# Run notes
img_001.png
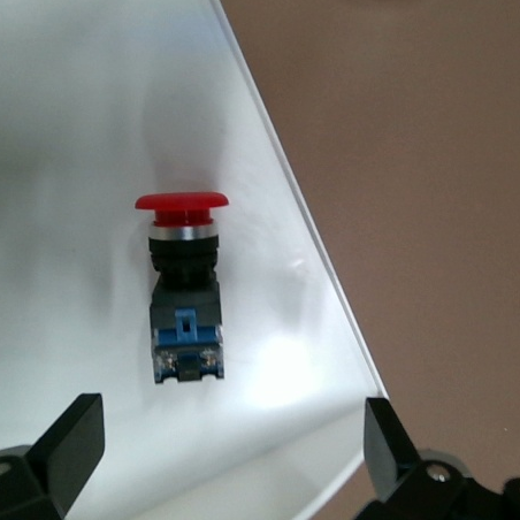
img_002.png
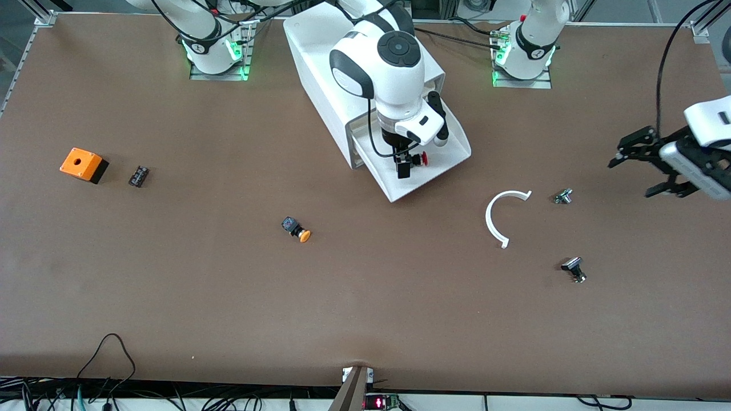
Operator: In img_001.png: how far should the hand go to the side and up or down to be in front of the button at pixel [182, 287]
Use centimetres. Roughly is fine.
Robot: left by 2 / up by 4
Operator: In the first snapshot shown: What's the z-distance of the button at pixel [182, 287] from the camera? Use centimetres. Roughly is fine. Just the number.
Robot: 19
